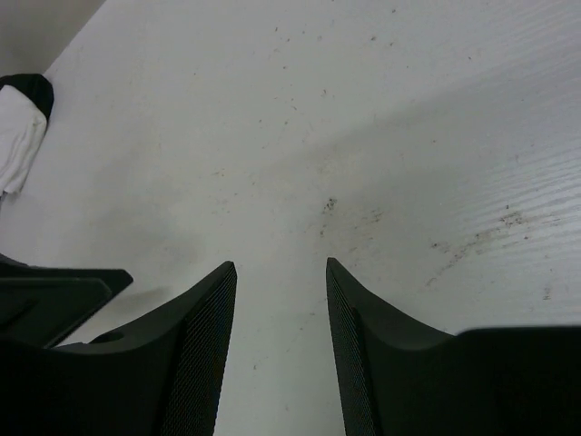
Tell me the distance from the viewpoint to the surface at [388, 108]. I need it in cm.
20.8 centimeters
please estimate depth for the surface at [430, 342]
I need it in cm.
6.6 centimeters
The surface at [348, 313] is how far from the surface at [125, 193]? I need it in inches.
13.8 inches
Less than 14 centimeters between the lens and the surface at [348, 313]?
Yes
